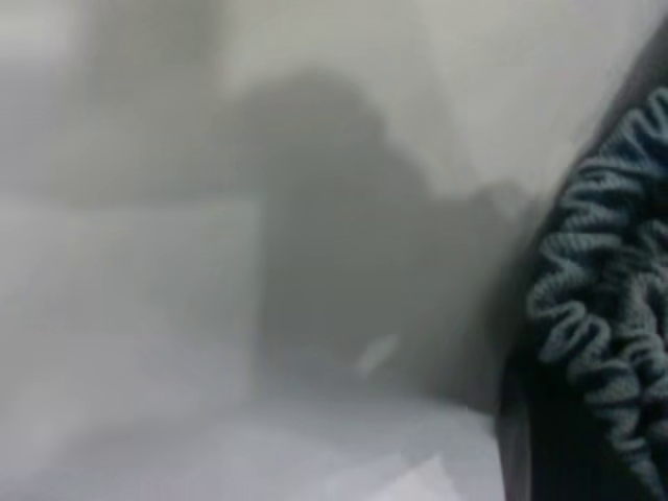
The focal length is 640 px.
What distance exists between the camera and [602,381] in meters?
0.112

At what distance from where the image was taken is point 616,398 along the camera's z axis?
11.0 cm

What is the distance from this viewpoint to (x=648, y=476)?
0.100 m

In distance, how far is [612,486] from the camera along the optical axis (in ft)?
0.275

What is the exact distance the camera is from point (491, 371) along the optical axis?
0.422 feet

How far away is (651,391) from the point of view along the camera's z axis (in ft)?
0.351

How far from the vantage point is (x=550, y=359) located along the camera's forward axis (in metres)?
0.109
